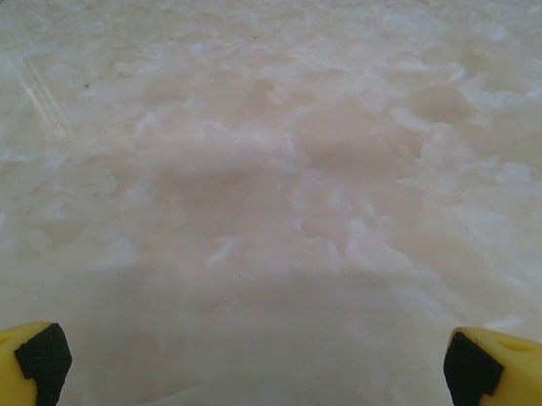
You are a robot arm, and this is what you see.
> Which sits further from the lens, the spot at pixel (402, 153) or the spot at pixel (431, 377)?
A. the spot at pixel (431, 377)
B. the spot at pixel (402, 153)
B
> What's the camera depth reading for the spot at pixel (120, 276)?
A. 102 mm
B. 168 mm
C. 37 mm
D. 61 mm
B
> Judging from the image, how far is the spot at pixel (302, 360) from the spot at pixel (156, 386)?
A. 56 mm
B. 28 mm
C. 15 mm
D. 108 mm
A
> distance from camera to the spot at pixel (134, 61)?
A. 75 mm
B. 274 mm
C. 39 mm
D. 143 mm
B
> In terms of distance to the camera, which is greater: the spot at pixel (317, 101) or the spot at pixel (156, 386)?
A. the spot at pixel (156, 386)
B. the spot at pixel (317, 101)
B
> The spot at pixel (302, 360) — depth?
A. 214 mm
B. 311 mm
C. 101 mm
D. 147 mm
D
